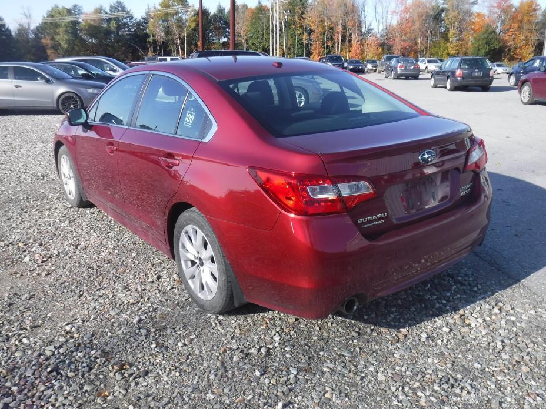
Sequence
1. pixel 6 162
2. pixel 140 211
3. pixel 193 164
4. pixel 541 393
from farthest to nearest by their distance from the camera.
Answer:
pixel 6 162
pixel 140 211
pixel 193 164
pixel 541 393

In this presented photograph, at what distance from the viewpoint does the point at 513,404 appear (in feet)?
8.24

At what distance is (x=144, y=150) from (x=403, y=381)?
7.69ft

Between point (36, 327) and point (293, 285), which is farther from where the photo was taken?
point (36, 327)

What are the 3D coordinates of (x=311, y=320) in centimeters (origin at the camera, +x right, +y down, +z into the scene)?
(26, 77, 336)

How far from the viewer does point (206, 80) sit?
135 inches

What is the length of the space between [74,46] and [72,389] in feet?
261

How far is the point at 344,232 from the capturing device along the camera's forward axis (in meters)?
2.64

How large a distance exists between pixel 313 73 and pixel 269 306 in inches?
74.6

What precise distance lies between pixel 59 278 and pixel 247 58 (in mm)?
2350

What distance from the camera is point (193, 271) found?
3.42 metres

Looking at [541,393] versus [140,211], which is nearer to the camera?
[541,393]

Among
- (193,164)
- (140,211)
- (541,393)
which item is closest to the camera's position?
(541,393)

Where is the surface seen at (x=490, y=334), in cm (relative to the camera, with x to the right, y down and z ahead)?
(134, 80, 312)

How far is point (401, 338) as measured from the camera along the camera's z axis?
10.2ft

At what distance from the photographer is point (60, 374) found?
2.80 m

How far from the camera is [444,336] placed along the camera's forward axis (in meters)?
3.12

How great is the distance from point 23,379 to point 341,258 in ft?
6.13

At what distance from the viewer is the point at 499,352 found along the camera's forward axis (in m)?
2.94

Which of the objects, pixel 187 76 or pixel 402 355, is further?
pixel 187 76

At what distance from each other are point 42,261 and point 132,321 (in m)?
1.51

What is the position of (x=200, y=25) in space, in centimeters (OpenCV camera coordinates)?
(-554, -1377, 3834)

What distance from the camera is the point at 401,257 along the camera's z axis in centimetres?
288
